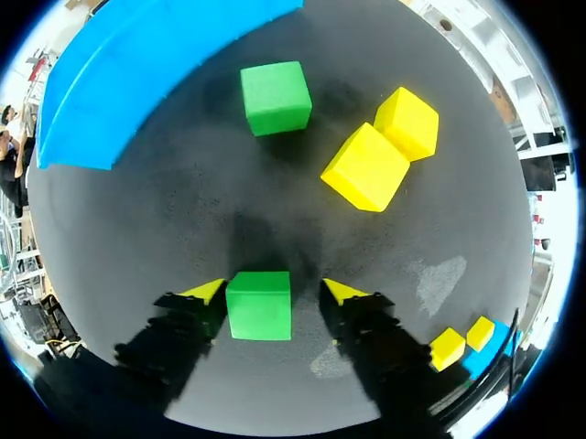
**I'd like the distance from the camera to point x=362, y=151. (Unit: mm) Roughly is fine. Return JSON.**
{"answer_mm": 72}

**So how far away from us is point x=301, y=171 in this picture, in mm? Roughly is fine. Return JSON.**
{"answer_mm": 101}

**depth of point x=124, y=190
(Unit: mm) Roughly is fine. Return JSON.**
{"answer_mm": 105}

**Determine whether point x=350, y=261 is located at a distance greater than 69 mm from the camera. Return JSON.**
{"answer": true}

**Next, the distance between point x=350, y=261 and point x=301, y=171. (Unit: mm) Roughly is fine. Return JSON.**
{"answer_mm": 56}

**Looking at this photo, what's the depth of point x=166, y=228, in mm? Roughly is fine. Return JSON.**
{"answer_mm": 106}

